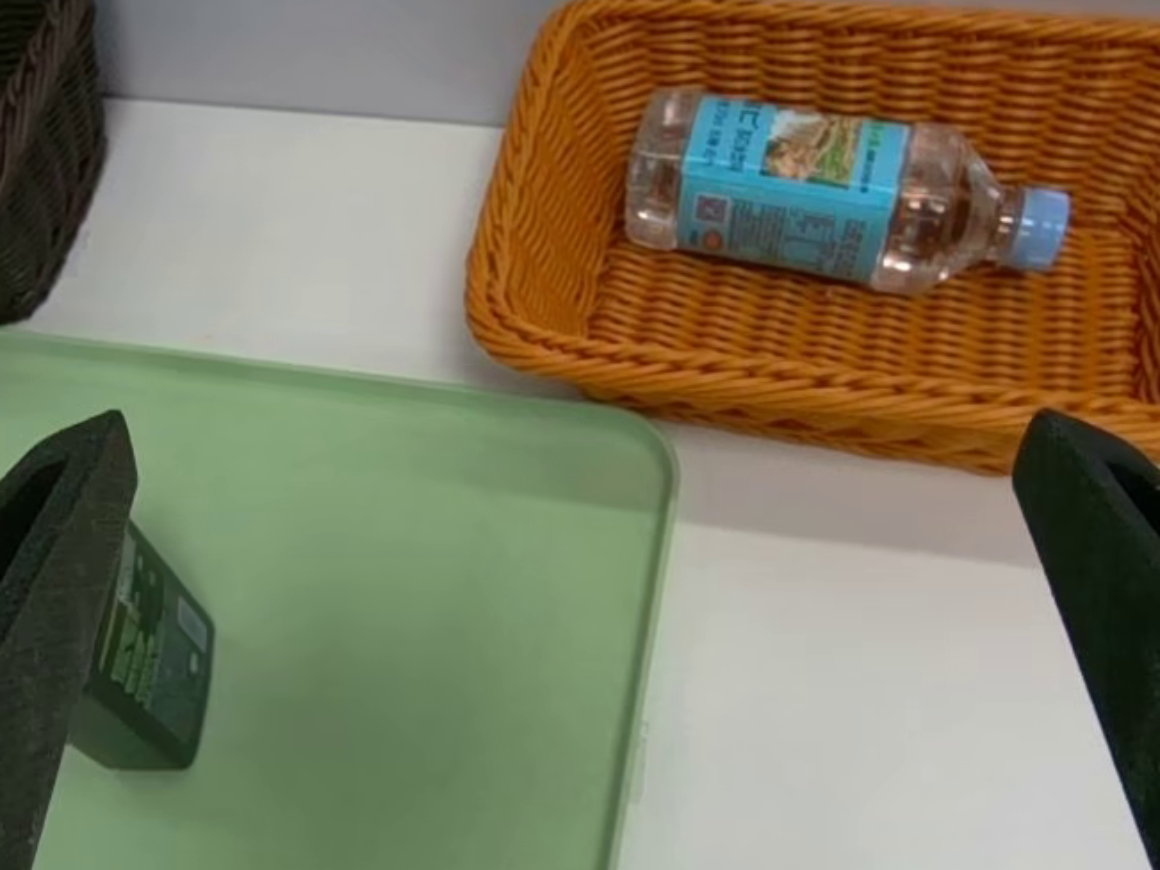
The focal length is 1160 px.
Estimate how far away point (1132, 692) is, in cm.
9.0
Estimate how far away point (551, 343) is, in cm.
41.3
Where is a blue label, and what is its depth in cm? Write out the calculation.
Location: (790, 172)
Endpoints: (683, 170), (892, 205)
Size in the image = √((892 − 683)² + (205 − 170)²) = 212 px
True size ≈ 8.3 cm
Depth = focal length × true size ÷ size in the image = 1160 × 8.3 ÷ 212 = 45.4 cm
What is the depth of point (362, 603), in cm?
46.5
